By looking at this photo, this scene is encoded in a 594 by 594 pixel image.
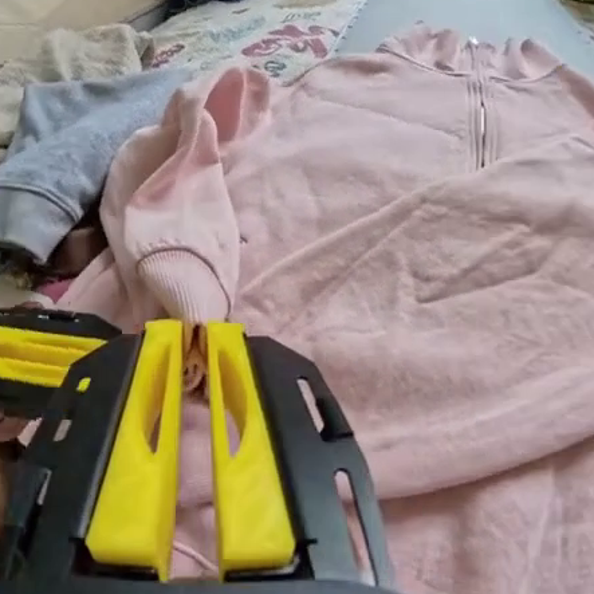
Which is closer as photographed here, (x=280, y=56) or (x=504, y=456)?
(x=504, y=456)

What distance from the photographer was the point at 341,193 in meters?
0.39

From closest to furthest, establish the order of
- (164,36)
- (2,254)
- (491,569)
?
(491,569) → (2,254) → (164,36)

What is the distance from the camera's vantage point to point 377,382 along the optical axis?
0.891 feet

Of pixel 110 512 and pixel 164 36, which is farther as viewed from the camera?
pixel 164 36

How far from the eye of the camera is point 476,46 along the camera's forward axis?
0.56 m

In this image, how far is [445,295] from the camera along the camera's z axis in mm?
311

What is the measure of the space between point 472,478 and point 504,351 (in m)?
0.10

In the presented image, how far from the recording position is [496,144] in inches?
15.92

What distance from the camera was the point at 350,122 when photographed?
0.47m

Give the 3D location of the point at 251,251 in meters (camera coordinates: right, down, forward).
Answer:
(-0.042, -0.043, 0.358)

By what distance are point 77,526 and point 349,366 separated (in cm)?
24.0

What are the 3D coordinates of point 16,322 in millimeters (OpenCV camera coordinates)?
(-145, 11, 161)

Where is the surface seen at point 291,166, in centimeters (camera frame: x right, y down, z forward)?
(-0.2, -14.8, 42.6)

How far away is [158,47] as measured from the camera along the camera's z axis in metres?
0.95

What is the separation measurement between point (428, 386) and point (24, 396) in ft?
0.83

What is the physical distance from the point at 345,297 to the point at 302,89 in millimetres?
405

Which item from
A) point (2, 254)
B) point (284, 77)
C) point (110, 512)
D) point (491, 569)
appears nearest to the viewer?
point (110, 512)

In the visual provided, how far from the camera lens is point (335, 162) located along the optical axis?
0.42m

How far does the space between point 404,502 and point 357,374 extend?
95mm

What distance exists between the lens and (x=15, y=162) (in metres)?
0.40

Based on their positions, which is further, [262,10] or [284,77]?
[262,10]

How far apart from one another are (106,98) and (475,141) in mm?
626
